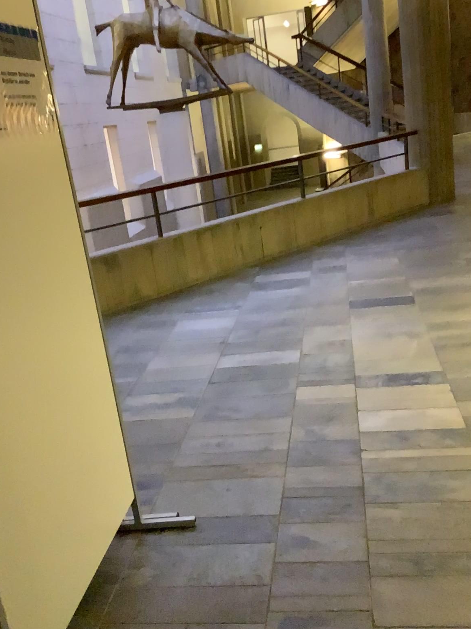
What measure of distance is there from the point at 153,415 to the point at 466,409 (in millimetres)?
1514

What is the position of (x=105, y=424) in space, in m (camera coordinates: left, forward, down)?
(0.44, 2.18, 0.37)

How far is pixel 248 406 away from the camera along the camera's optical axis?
3.28m

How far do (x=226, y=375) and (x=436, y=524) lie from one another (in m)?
1.70

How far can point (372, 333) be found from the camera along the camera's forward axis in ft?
13.0

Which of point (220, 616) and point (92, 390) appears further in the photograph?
point (92, 390)

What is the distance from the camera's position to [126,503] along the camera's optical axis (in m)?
2.31

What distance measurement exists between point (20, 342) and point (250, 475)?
131 cm

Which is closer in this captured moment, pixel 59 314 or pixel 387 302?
pixel 59 314

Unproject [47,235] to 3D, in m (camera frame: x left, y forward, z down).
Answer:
(0.54, 1.87, -0.23)

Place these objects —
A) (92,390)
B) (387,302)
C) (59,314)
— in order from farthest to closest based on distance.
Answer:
(387,302) > (92,390) > (59,314)

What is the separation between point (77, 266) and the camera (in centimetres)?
208

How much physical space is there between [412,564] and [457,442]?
76 centimetres

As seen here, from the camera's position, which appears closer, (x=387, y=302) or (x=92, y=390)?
(x=92, y=390)

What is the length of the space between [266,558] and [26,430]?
95cm

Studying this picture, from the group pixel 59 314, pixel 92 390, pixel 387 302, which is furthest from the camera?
pixel 387 302

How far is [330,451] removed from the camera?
108 inches

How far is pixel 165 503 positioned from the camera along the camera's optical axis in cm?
252

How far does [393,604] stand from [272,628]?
36cm

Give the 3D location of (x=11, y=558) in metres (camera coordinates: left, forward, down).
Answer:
(0.52, 1.54, 0.57)

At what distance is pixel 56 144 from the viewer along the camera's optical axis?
195cm

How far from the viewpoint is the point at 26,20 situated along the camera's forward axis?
5.83ft

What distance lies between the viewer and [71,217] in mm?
2059
